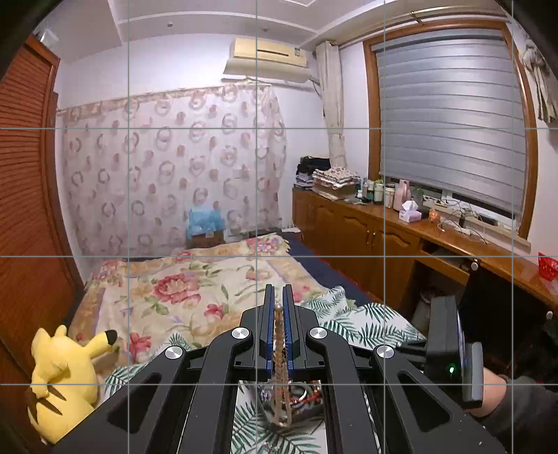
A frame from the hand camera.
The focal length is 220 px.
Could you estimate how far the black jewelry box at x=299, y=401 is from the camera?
0.9 feet from the camera.
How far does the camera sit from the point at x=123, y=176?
Its depth is about 5.0 feet.
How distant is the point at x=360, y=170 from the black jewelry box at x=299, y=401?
Just about 6.7 feet.
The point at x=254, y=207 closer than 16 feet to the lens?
Yes
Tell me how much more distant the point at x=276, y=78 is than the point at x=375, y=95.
Looks like 0.9 feet.
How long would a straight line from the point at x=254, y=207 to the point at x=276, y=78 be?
approx 4.7 feet
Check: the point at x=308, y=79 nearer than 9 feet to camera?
Yes
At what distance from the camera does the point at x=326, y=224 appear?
It's roughly 6.3 feet from the lens.
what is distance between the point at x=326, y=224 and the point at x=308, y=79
~5.5 feet
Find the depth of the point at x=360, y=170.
Roughly 6.3 feet.
